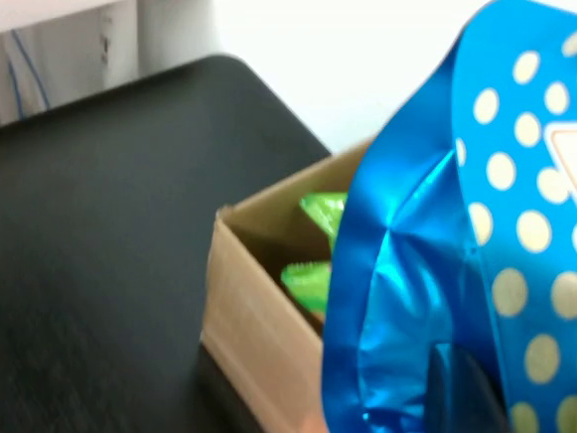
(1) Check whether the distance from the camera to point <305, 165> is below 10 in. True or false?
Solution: False.
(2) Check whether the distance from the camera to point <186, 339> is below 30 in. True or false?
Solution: True.
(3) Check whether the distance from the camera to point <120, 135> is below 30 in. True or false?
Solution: True.
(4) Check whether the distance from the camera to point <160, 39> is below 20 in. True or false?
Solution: False.
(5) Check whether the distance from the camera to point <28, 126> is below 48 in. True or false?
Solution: True.
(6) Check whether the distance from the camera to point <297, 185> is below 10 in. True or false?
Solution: False.
